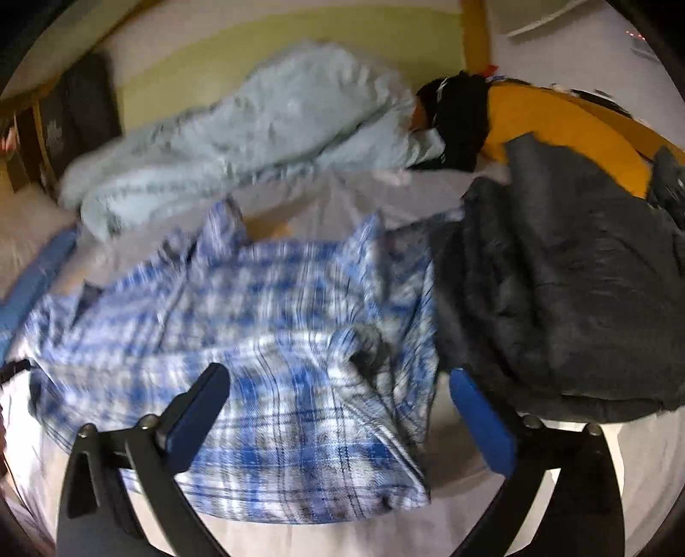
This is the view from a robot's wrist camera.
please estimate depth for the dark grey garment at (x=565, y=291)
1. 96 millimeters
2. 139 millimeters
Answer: 1. 96 millimeters
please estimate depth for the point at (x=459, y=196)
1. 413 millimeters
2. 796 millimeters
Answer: 1. 413 millimeters
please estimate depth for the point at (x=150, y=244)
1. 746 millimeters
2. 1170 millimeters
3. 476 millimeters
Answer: 3. 476 millimeters
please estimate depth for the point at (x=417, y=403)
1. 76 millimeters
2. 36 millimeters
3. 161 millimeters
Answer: 3. 161 millimeters
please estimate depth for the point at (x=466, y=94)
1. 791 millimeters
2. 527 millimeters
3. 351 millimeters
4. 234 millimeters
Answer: 2. 527 millimeters
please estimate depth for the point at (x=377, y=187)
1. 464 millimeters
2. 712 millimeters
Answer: 1. 464 millimeters
